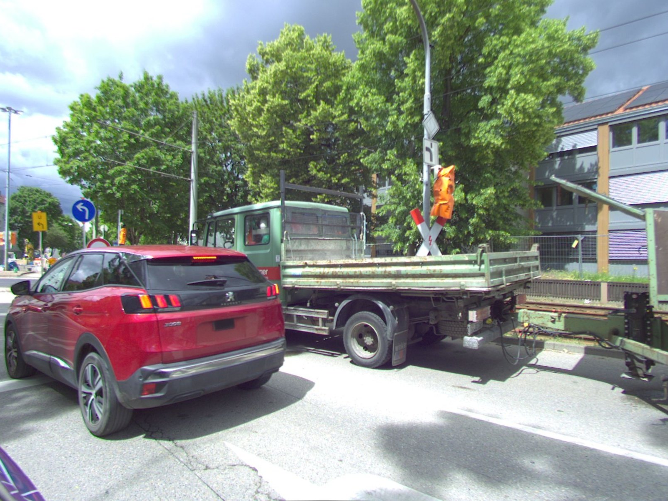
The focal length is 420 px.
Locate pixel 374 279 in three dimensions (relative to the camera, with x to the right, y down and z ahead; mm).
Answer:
(514, 349, 5262)

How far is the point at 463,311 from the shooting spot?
5260 mm

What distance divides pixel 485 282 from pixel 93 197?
28.3m

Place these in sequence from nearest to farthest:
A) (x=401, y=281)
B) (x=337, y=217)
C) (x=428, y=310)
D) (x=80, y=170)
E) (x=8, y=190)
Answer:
(x=401, y=281) → (x=428, y=310) → (x=337, y=217) → (x=80, y=170) → (x=8, y=190)

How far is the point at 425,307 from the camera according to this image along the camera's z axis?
5.59m

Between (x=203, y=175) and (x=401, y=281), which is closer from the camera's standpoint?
(x=401, y=281)

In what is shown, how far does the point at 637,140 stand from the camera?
65.8 feet

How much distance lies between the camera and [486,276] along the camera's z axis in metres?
4.42

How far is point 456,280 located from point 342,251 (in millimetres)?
3208

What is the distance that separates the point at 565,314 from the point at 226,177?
3106 centimetres

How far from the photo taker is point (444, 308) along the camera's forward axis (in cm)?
539

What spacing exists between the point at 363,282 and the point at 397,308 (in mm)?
526

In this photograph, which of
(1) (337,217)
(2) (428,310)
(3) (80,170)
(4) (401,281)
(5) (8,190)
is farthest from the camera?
(5) (8,190)

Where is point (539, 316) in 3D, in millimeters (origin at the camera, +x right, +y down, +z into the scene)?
(2477, 774, 5071)

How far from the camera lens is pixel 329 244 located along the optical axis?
728 cm

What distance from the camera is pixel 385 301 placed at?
526 centimetres

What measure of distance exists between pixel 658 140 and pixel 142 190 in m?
29.0

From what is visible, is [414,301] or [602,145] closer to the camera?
[414,301]

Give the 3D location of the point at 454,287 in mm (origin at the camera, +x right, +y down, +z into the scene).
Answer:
(1323, 391, 4617)

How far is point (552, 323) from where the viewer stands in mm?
4975

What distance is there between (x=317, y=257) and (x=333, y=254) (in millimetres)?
461

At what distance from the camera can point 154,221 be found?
29070 mm

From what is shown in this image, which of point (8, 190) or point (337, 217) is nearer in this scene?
point (337, 217)
